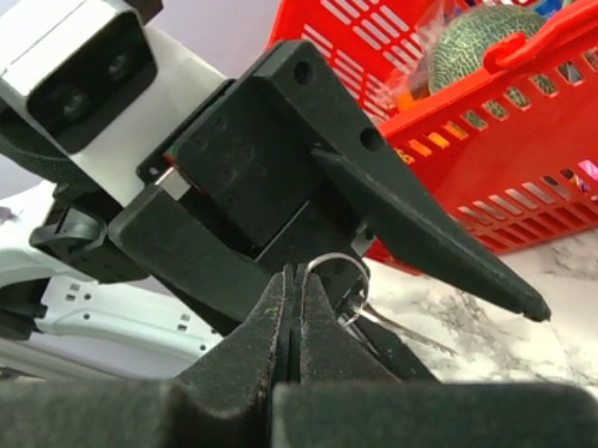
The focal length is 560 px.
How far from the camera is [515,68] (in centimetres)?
28.7

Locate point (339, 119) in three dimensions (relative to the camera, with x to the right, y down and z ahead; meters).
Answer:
(0.014, -0.036, 0.188)

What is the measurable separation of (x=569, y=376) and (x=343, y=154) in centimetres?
34.9

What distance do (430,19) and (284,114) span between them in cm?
40.8

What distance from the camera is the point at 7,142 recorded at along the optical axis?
23.1 cm

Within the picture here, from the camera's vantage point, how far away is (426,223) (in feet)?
0.593

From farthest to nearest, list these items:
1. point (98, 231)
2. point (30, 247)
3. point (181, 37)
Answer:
point (181, 37) → point (30, 247) → point (98, 231)

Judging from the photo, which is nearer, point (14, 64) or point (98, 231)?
point (14, 64)

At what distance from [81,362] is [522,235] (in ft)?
2.010

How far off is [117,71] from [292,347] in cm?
11.4

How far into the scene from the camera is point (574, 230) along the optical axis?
46.9cm

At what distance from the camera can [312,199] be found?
0.687 feet

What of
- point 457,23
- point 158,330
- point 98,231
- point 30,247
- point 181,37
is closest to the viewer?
point 98,231

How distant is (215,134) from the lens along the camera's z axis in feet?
0.610

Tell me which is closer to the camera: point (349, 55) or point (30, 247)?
point (30, 247)

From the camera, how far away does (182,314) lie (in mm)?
524

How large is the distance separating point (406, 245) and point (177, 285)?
0.273 ft

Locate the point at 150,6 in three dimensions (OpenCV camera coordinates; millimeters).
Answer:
(-44, -65, 165)

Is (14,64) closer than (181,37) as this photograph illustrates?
Yes

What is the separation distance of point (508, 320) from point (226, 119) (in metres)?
0.399

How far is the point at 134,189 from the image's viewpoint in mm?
191

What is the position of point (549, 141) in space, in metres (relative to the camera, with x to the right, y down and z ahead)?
(0.167, -0.055, 0.360)

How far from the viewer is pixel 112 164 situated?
0.185 m
